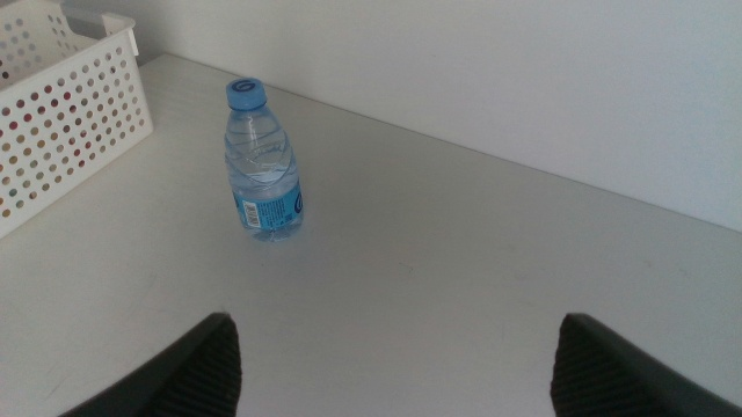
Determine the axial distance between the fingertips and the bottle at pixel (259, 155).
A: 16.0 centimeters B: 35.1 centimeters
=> B
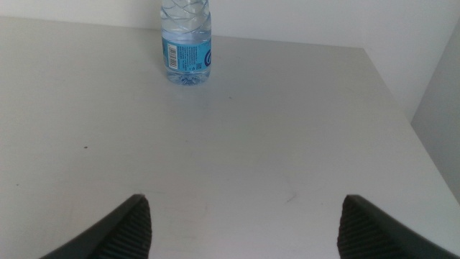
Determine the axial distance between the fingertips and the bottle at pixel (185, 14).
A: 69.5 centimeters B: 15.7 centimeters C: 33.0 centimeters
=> C
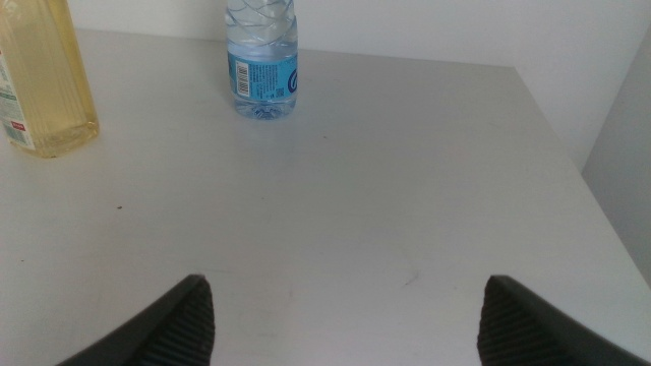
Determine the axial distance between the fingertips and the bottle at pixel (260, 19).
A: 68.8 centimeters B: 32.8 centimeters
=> B
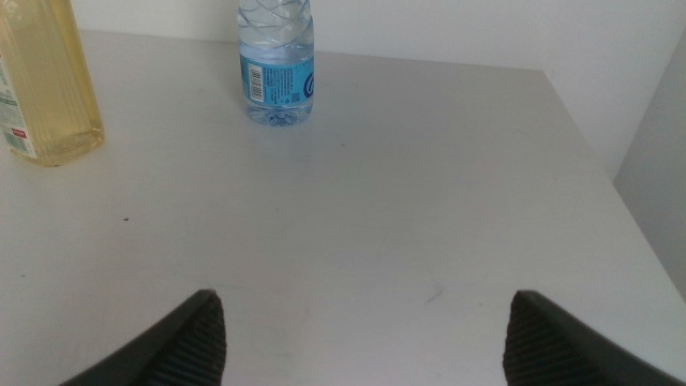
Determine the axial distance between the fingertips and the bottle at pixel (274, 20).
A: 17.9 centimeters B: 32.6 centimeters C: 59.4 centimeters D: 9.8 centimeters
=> B
